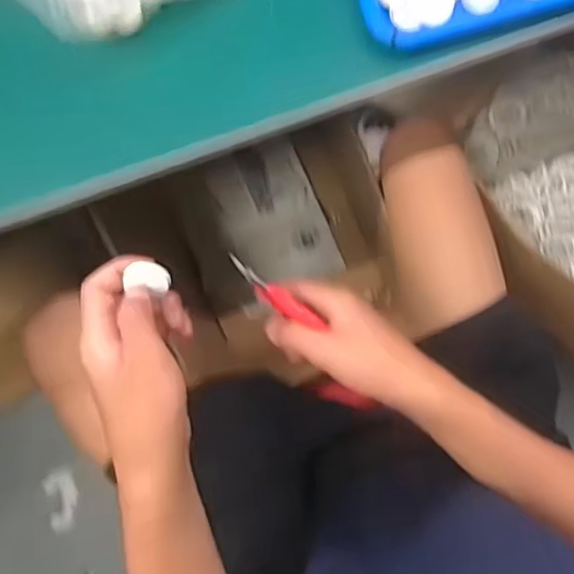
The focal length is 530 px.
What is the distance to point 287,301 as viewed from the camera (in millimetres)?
417

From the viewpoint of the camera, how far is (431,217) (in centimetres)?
55.6

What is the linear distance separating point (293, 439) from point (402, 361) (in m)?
0.221

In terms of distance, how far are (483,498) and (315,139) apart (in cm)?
73.2

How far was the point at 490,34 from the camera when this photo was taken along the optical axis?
1.248 feet

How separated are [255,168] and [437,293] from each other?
0.624 metres

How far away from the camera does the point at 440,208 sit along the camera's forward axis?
1.804ft

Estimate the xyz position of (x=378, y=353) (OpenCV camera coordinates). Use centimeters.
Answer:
(7.2, 4.5, 40.1)

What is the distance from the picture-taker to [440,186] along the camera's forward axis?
54.5cm

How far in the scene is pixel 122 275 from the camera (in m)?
0.387

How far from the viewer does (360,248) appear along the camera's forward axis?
1.032 metres

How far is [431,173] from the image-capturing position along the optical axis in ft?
1.786

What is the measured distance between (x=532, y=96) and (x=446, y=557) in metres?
0.712

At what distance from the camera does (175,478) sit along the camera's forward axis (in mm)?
385

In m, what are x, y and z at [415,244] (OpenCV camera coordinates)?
(0.146, -0.050, 0.571)

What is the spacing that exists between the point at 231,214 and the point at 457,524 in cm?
77.6

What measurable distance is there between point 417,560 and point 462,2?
1.339 ft

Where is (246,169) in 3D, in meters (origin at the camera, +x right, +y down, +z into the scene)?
(-0.075, -0.252, 1.088)
